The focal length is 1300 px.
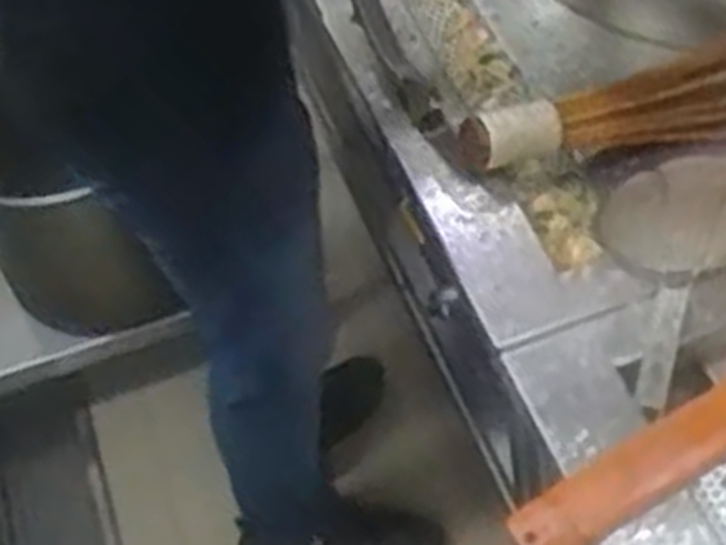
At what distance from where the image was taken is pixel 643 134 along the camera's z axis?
1170 millimetres

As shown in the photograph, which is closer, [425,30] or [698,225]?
[698,225]

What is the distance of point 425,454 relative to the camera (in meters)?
1.791

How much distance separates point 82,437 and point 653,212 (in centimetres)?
118.7

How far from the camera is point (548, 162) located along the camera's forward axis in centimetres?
116.3

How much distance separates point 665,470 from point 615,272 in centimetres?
31.0

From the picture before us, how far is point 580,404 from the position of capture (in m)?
0.972

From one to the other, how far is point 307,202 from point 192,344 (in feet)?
2.313

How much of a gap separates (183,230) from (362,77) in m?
0.239

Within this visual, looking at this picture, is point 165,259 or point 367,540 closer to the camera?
point 165,259

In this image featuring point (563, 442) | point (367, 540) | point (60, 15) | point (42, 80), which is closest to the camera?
point (563, 442)

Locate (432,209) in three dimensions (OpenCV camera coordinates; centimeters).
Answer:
(6.1, -5.5, 114.0)

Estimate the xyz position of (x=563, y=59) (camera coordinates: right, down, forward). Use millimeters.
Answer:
(195, -207, 1261)

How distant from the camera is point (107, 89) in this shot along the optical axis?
138.0 cm

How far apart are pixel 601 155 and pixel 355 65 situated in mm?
255

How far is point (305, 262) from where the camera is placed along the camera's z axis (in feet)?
4.561

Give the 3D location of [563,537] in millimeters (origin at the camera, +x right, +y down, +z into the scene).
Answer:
(116, 154, 743)

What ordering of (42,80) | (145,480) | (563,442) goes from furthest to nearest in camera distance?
(145,480) > (42,80) > (563,442)

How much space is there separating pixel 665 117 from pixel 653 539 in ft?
1.407

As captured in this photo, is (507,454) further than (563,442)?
Yes

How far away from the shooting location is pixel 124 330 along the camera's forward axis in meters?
1.914

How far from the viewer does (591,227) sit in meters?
1.115

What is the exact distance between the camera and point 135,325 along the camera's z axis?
1915 millimetres
